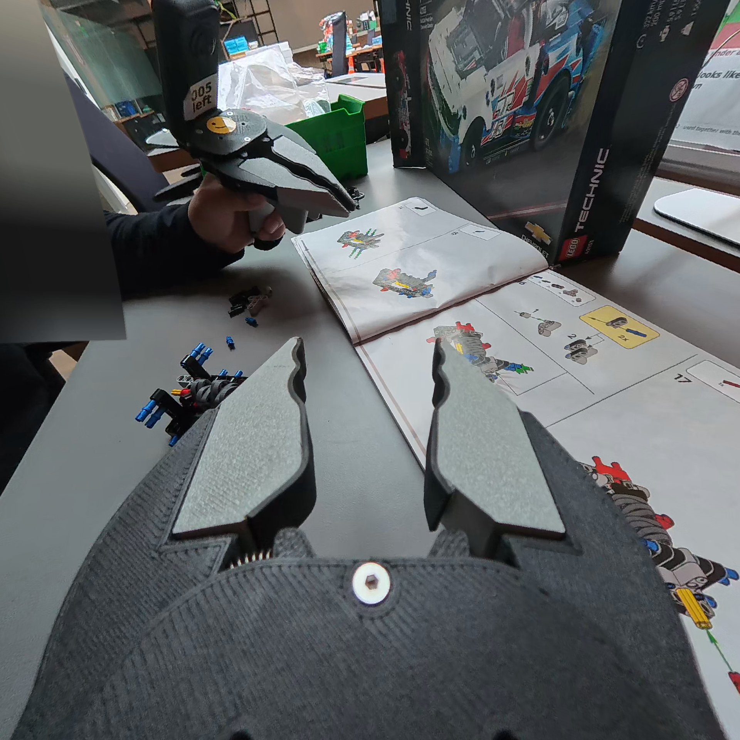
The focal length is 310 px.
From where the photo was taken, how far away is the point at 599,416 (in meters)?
0.179

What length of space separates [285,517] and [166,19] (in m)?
0.331

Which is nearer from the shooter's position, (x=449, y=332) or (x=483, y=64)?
(x=449, y=332)

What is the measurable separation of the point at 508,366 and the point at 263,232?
0.962 feet

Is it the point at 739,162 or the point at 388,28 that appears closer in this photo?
the point at 739,162

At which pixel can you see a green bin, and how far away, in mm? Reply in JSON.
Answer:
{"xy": [336, 136], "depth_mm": 524}

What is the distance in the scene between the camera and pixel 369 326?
259mm

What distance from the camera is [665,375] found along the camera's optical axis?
0.189 m

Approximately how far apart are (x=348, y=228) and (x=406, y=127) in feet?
0.828

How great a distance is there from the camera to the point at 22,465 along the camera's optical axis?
241mm

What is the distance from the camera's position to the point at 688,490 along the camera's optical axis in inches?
5.78

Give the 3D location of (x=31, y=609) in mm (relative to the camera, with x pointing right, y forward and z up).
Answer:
(-183, 168, -129)

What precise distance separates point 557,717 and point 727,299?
1.037 ft

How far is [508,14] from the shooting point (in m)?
0.263

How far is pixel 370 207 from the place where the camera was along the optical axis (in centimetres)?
46.9

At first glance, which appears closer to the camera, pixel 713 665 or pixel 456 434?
pixel 456 434

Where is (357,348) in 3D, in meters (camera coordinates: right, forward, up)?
(-0.010, 0.256, 0.018)

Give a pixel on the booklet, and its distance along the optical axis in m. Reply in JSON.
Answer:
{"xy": [420, 260], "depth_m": 0.329}

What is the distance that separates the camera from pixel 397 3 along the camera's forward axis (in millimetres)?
424
